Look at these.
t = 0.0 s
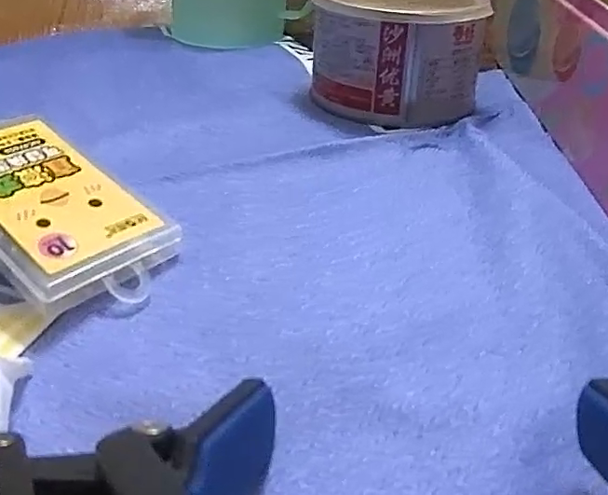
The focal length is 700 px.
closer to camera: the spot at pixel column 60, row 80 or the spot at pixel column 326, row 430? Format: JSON {"estimate": "spot at pixel column 326, row 430"}
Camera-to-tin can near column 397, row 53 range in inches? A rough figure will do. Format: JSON {"estimate_in": 11}
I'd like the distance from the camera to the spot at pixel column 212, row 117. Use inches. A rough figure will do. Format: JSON {"estimate_in": 12}
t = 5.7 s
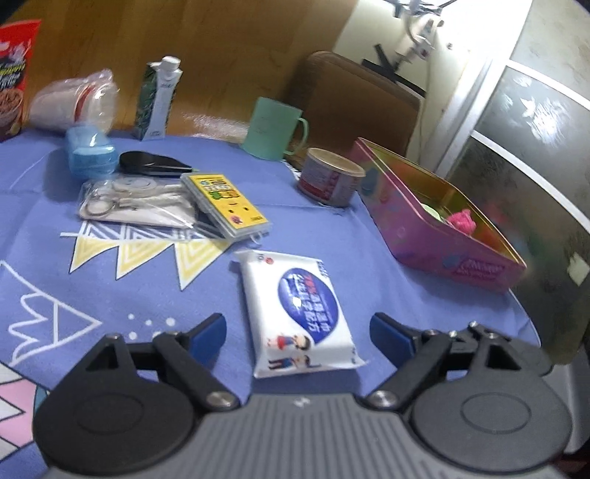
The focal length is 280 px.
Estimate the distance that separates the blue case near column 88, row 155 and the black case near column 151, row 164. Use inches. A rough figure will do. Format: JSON {"estimate_in": 3}
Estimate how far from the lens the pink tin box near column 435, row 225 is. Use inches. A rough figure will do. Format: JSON {"estimate_in": 11}
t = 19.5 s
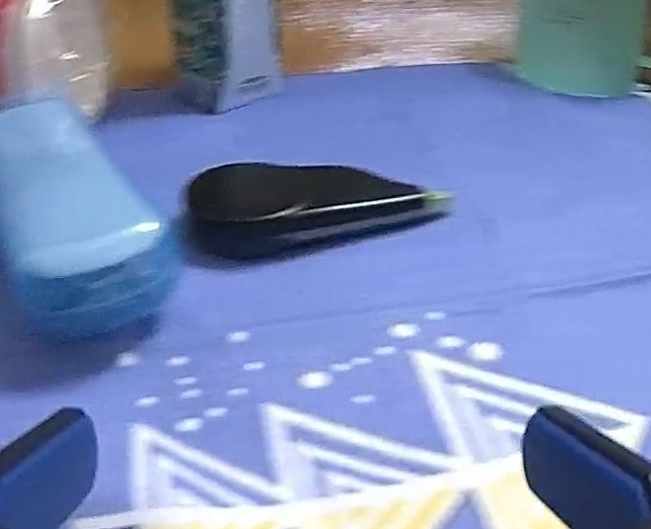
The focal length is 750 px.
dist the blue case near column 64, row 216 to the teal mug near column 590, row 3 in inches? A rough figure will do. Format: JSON {"estimate_in": 12}
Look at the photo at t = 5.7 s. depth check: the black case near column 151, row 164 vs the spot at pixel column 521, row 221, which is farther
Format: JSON {"estimate": "spot at pixel column 521, row 221"}
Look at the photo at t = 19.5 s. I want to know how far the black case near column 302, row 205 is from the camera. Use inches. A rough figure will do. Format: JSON {"estimate_in": 10}
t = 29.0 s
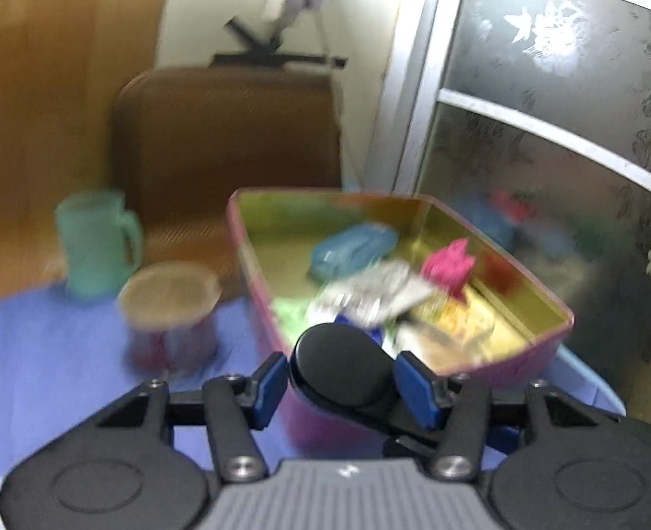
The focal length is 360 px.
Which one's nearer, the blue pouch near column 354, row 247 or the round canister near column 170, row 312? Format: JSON {"estimate": "round canister"}
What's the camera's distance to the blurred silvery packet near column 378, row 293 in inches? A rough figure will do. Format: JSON {"estimate_in": 13}
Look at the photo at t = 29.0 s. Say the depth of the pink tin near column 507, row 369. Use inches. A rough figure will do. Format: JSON {"estimate_in": 10}
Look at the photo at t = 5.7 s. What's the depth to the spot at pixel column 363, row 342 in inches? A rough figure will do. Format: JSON {"estimate_in": 8}
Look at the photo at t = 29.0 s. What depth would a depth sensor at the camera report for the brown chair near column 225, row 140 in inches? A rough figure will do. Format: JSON {"estimate_in": 17}
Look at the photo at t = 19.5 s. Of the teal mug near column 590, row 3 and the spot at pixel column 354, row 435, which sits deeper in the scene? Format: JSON {"estimate": "teal mug near column 590, row 3"}
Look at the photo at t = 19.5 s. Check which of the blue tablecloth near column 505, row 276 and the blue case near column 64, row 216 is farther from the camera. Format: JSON {"estimate": "blue tablecloth"}
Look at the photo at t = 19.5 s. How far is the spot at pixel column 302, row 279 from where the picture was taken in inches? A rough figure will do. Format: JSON {"estimate_in": 10}
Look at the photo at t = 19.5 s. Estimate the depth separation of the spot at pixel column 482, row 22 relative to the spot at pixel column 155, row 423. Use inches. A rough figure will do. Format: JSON {"estimate_in": 10}
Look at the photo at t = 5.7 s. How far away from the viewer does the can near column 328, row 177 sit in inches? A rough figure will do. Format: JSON {"estimate_in": 13}
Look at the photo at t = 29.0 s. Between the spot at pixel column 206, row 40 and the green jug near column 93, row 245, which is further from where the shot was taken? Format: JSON {"estimate": "spot at pixel column 206, row 40"}
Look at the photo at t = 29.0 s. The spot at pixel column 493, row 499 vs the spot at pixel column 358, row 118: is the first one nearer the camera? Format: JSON {"estimate": true}
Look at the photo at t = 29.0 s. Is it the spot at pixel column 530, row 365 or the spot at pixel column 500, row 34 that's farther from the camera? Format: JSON {"estimate": "spot at pixel column 500, row 34"}
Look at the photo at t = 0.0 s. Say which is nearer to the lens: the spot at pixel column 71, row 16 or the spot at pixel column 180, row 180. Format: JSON {"estimate": "spot at pixel column 180, row 180"}
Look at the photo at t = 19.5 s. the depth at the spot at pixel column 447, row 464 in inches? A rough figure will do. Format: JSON {"estimate_in": 7}
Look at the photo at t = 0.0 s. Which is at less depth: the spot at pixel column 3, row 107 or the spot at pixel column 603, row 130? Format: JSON {"estimate": "spot at pixel column 603, row 130"}
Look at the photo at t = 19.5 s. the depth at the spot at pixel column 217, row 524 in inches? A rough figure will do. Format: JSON {"estimate_in": 7}
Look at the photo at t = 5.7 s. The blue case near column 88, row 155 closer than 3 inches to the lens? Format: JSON {"estimate": false}
